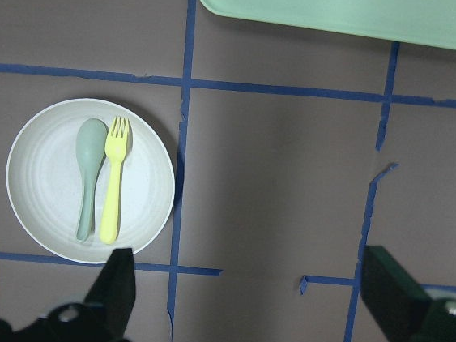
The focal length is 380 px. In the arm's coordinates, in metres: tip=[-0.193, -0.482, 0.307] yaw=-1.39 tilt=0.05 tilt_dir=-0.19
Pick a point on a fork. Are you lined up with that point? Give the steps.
Fork: pixel (117, 141)
Where the gripper would land: (230, 157)
Gap right in the picture ~ -0.132 m
Gap up in the picture ~ 0.023 m
Picture right, in the arm's axes = (cos(yaw), sin(yaw)) = (cos(-1.39), sin(-1.39)) = (0.180, -0.984)
Picture up, in the arm's axes = (-sin(yaw), cos(yaw)) = (0.984, 0.180)
Move = gap right * picture right + gap up * picture up = -0.132 * (0.180, -0.984) + 0.023 * (0.984, 0.180) = (-0.001, 0.134) m
New position = tip + move = (-0.193, -0.482) + (-0.001, 0.134) = (-0.194, -0.348) m
Distance to move = sqrt((-0.001)**2 + 0.134**2) = 0.134 m
Lined up (within 0.02 m)? 0.134 >= 0.02, so no
